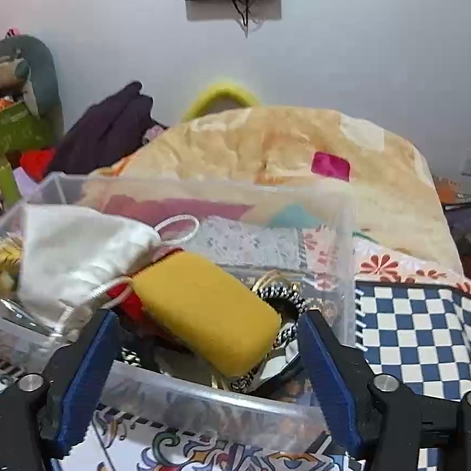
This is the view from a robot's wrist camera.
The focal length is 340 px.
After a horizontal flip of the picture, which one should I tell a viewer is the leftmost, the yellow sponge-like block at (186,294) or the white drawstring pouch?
the yellow sponge-like block
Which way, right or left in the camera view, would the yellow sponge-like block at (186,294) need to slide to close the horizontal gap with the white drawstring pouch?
left
